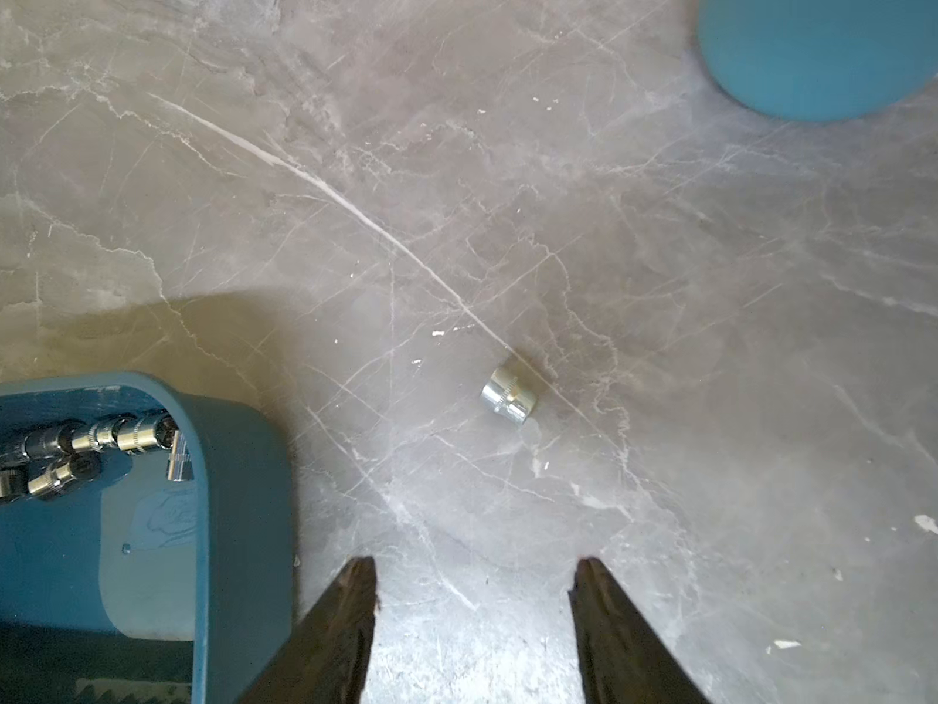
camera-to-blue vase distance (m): 0.150
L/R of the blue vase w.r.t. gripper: right
